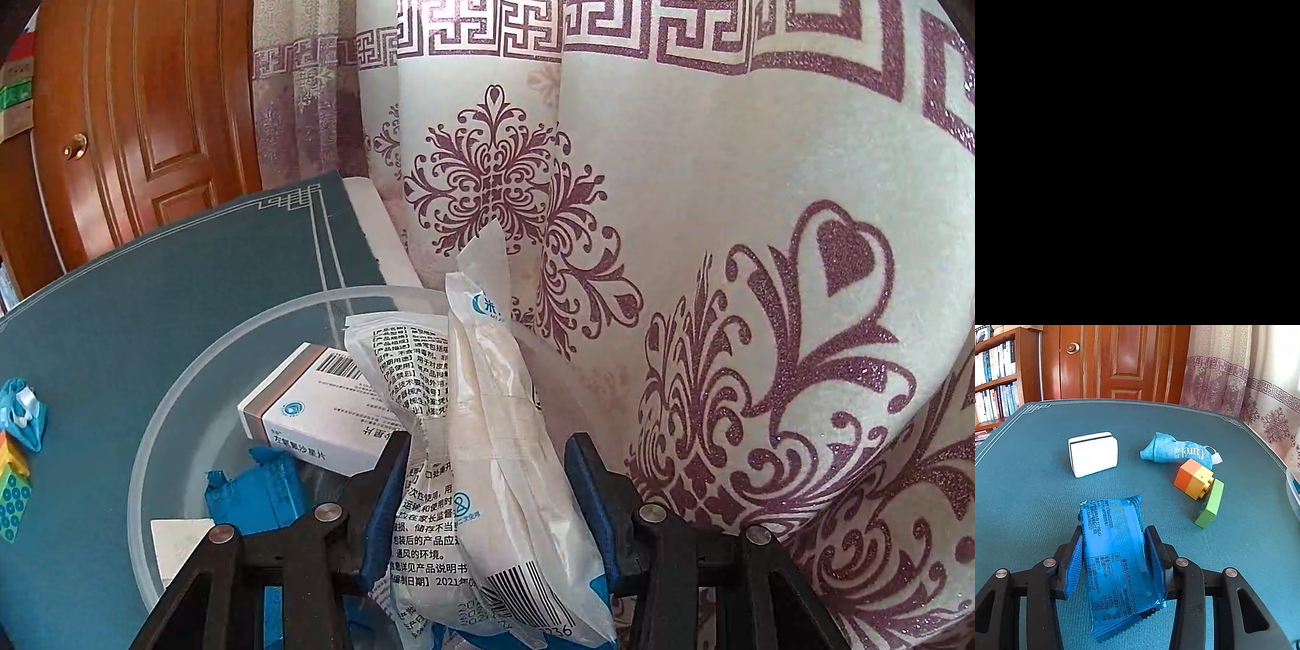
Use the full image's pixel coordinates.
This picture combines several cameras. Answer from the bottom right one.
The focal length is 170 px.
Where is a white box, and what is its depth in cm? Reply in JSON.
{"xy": [1092, 454], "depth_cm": 20.5}
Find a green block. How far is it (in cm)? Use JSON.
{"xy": [1211, 504], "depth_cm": 16.0}
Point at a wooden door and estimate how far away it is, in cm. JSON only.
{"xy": [1116, 347], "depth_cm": 69.9}
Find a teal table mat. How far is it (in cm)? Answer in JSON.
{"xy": [1006, 498], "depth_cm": 18.6}
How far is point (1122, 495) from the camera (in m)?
0.202
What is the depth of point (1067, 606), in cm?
10.9
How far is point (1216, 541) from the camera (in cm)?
15.9
